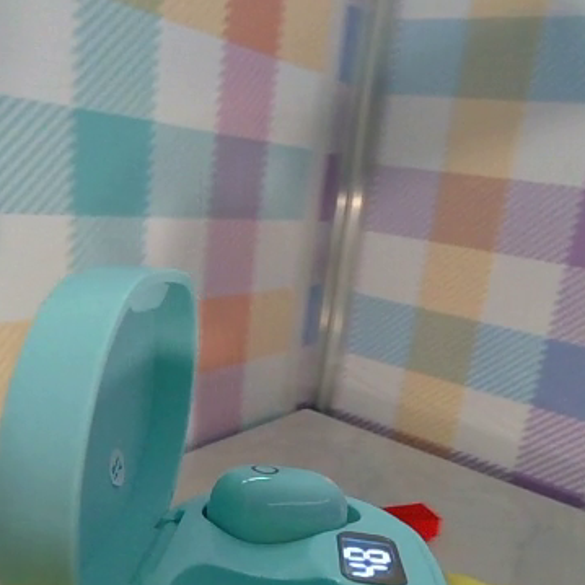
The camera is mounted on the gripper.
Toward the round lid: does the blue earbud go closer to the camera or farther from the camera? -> Closer
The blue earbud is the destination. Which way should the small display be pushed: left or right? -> Left
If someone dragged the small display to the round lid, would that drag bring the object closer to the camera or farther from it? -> Closer
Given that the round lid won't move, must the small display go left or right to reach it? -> Left
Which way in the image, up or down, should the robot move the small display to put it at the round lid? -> Up
